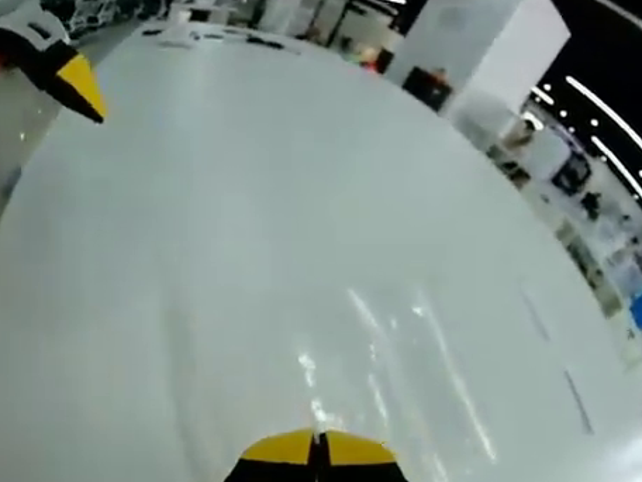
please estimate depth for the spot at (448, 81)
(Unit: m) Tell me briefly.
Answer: About 1.849 m.
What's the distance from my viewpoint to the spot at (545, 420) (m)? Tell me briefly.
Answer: It's about 0.205 m away.
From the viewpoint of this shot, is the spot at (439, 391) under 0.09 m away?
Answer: No
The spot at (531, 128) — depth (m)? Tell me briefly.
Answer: I'd estimate 1.646 m.
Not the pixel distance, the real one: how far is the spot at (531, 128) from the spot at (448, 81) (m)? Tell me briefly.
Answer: Best guess: 0.695 m.
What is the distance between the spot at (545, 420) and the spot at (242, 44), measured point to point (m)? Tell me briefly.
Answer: Best guess: 1.050 m.
